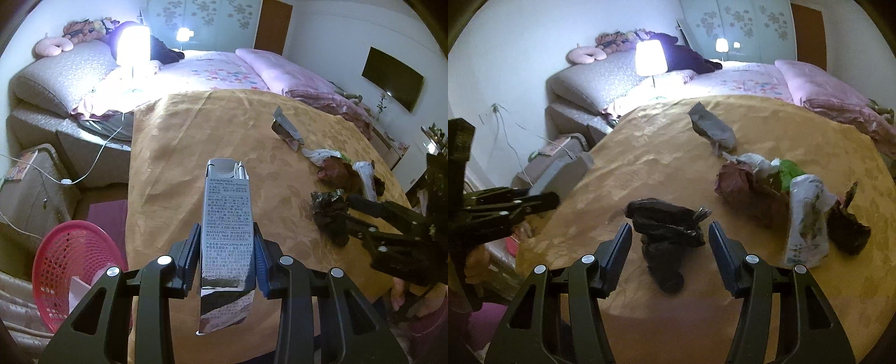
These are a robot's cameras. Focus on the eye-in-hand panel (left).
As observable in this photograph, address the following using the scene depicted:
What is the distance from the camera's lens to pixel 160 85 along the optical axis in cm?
77.1

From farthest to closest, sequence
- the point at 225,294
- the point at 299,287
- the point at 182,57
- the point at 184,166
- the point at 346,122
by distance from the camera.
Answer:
1. the point at 182,57
2. the point at 346,122
3. the point at 184,166
4. the point at 225,294
5. the point at 299,287

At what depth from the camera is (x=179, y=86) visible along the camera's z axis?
75.6 centimetres

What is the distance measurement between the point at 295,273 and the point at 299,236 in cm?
12.2

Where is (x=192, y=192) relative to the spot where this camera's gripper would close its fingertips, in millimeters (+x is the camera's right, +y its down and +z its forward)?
(-35, -28, 60)

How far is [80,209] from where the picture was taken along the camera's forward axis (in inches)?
29.22

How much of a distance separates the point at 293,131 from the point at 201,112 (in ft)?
0.561

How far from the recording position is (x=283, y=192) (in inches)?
8.30

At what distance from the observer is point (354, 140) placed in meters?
0.366

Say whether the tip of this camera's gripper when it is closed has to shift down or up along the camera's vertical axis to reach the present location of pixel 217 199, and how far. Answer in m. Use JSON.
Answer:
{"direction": "up", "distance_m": 0.026}

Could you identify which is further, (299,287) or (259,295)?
(259,295)

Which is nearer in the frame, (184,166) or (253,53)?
(184,166)

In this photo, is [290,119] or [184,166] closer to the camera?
[184,166]

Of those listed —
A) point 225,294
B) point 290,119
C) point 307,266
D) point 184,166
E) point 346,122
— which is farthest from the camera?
point 346,122

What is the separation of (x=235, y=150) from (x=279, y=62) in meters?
1.447

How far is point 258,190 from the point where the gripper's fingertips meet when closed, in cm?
9.1

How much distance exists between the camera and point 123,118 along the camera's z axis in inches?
24.85

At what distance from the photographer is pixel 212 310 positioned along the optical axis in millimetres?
81

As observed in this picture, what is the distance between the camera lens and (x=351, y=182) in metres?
0.208

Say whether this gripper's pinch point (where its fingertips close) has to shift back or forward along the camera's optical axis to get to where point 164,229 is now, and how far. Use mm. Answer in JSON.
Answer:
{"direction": "forward", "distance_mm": 28}

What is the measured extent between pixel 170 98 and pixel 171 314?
0.378 m

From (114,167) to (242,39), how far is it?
3.498m

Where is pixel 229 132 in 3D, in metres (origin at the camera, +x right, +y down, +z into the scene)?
(0.009, -0.088, 0.272)

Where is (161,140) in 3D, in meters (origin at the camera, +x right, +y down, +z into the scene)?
(-0.093, -0.068, 0.237)

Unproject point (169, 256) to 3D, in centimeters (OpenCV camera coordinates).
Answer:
(-2.7, 3.5, 7.8)

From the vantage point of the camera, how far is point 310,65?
2.429 metres

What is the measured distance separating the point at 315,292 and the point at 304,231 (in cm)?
12.8
